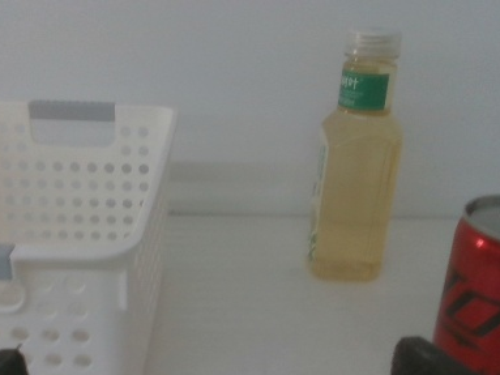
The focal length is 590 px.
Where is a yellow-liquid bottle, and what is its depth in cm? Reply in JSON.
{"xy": [362, 130], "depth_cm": 44.9}
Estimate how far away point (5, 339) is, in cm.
27.7
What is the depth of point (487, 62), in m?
0.566
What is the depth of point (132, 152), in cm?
50.1
